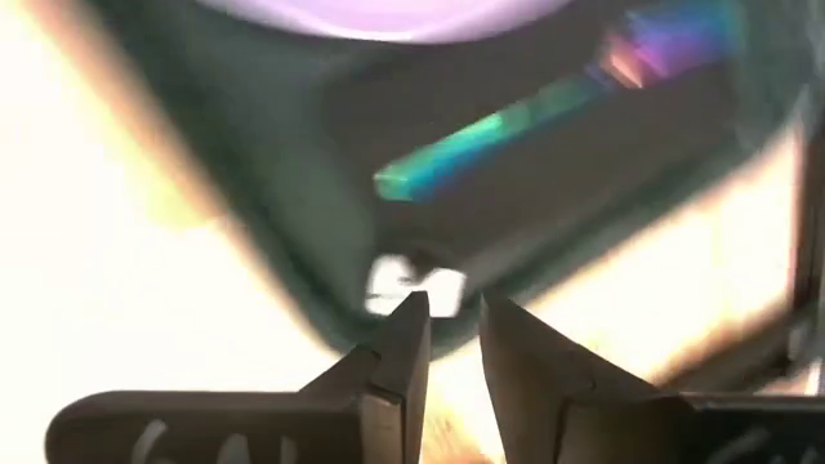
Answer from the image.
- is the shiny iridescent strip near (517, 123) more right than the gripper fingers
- Yes
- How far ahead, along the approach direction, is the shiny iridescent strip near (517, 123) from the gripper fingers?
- Around 13.9 centimetres
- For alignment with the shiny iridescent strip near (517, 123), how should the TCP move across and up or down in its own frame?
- 4.6 centimetres to the right / 3.3 centimetres up
